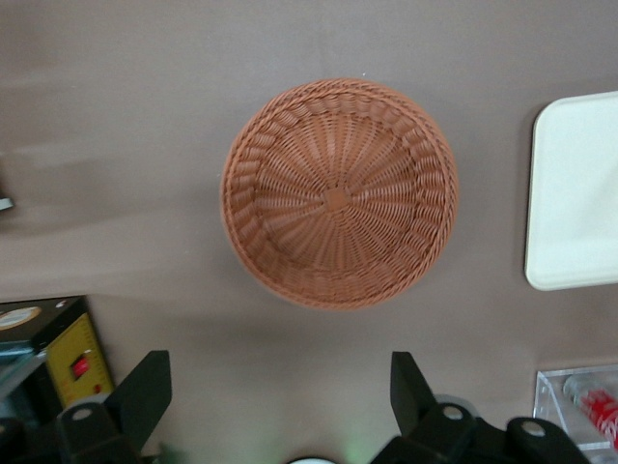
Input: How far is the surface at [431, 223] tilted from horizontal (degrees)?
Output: 61 deg
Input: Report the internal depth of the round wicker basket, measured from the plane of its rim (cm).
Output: 4.7 cm
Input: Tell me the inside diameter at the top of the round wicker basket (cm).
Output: 27.4 cm
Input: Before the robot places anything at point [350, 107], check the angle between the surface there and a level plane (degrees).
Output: 61 deg
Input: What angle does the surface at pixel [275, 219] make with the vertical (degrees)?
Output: 90 deg
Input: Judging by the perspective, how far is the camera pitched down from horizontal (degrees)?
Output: 72 deg
